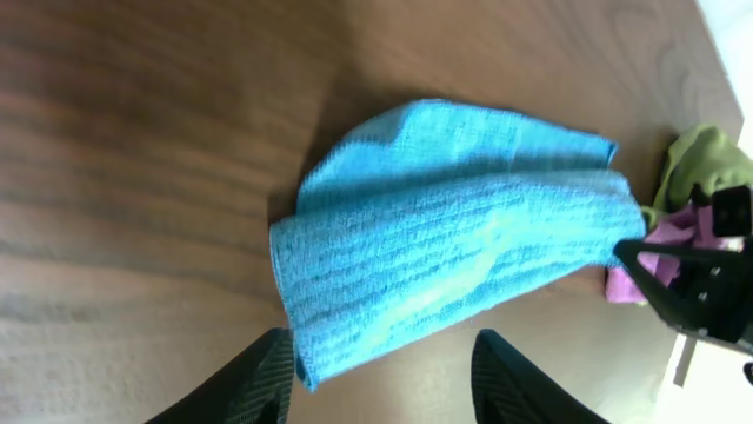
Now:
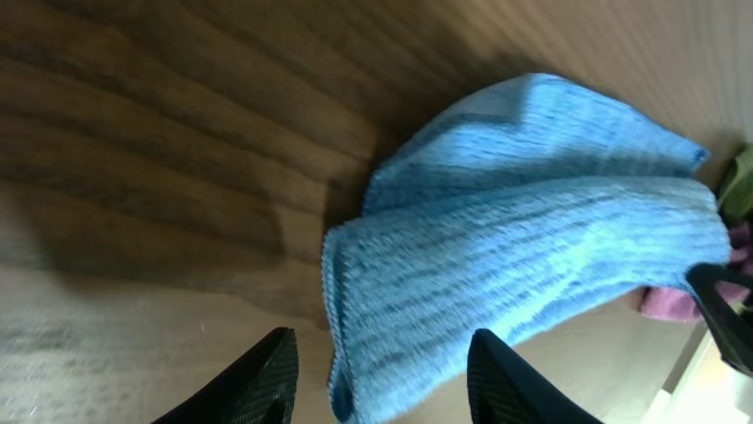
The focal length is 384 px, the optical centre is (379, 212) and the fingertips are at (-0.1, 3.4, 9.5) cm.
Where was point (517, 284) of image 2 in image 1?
[428, 258]
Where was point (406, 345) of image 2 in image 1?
[337, 308]
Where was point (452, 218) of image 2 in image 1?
[363, 210]
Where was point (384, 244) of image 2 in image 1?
[307, 231]
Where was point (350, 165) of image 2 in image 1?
[283, 182]
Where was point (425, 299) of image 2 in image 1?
[345, 271]
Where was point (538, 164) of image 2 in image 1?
[446, 167]
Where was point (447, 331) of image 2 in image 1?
[367, 294]
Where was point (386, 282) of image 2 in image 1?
[312, 256]
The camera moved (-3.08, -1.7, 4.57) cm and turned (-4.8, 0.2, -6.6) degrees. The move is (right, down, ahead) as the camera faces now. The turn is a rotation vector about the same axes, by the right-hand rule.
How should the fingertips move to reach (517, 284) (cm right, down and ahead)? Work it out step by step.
In image 1: (428, 258)
Lens distortion: small
Without the rotation = (428, 258) rotated by (4.8, -0.2, 6.6) degrees = (423, 231)
Disparity in x = 423 - 517 = -94 px
Pixels from centre = 423 - 379 = 44 px
Depth = (focal length · move right - pixels from centre · move ahead) / disparity = (384 · (-3.08) - 44 · 4.57) / (-94) = (-1182.72 - 201.08) / (-94) = -1383.8 / (-94) = 14.7 cm
Right of the camera = (x - centre x) · depth / focal length = (517 - 379) · 14.7 / 384 = 5.3 cm
Down from the camera = (y - centre y) · depth / focal length = (284 - 212) · 14.7 / 384 = 2.8 cm
From the fingertips = (right, down, depth) - fingertips = (5.3, 2.8, 14.7) - (-0.1, 3.4, 9.5) = (5.4, -0.6, 5.2) cm
Would closing now pinch that exact spot? no
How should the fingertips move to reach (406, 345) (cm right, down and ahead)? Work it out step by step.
In image 1: (337, 308)
Lens distortion: small
Without the rotation = (337, 308) rotated by (4.8, -0.2, 6.6) degrees = (328, 269)
Disparity in x = 328 - 406 = -78 px
Pixels from centre = 328 - 379 = -51 px
Depth = (focal length · move right - pixels from centre · move ahead) / disparity = (384 · (-3.08) - (-51) · 4.57) / (-78) = (-1182.72 - (-233.07)) / (-78) = -949.65 / (-78) = 12.2 cm
Right of the camera = (x - centre x) · depth / focal length = (406 - 379) · 12.2 / 384 = 0.9 cm
Down from the camera = (y - centre y) · depth / focal length = (345 - 212) · 12.2 / 384 = 4.2 cm
From the fingertips = (right, down, depth) - fingertips = (0.9, 4.2, 12.2) - (-0.1, 3.4, 9.5) = (1.0, 0.8, 2.7) cm
Would closing now pinch that exact spot? no
